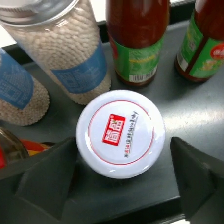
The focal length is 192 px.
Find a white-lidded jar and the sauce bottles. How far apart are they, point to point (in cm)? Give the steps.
White-lidded jar: at (120, 134), depth ≈ 12.7 cm
Sauce bottles: at (137, 45), depth ≈ 15.5 cm
Difference in the image plane ≈ 7.2 cm
Depth difference = 15.5 − 12.7 = 2.8 cm
Total distance = √(difference in the image plane² + depth difference²) = √(7.2² + 2.8²) = 7.7 cm
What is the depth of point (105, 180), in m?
0.214
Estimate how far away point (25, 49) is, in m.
0.128
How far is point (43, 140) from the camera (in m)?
0.226
